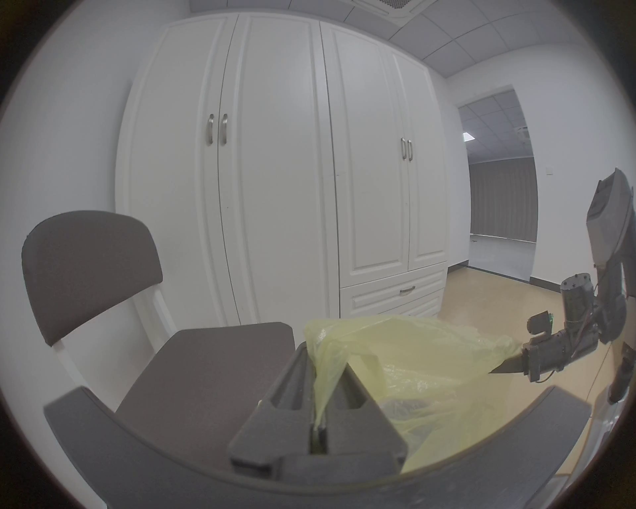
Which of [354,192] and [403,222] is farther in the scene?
[403,222]

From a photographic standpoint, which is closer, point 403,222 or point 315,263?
point 315,263

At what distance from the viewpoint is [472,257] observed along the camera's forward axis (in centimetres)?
254.0

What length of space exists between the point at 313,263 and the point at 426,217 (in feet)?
2.148

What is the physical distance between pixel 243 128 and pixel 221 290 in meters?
0.549

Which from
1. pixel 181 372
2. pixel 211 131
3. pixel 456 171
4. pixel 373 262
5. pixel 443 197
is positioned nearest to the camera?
pixel 181 372

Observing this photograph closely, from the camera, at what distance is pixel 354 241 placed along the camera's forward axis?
2.210 ft

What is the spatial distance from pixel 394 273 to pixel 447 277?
1.576m

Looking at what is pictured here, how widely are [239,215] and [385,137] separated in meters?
0.686

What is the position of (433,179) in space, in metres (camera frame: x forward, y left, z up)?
(0.785, -0.630, 0.413)

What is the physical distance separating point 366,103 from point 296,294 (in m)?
0.859

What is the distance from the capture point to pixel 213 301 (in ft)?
1.730

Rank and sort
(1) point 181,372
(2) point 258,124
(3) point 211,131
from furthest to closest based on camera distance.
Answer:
(2) point 258,124 > (3) point 211,131 > (1) point 181,372

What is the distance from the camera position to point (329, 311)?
0.694 m

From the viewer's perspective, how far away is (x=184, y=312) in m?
0.495

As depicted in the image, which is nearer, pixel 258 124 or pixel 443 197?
pixel 258 124

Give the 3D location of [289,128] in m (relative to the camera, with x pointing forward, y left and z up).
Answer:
(0.509, 0.099, 0.438)

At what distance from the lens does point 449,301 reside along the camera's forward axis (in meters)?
1.256

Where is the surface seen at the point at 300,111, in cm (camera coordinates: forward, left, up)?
(50.6, 6.3, 51.8)

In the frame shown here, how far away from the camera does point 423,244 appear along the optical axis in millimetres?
828

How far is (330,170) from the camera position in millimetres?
587

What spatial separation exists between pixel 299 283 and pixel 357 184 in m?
0.437

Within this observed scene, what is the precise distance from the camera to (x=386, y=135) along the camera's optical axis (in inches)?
25.18
